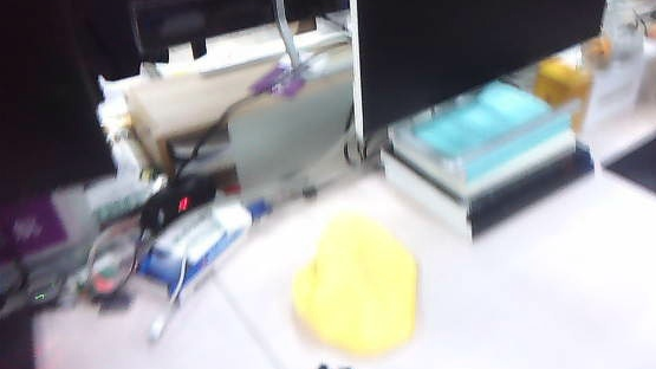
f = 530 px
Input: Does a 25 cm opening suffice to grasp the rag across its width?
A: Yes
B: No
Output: A: Yes
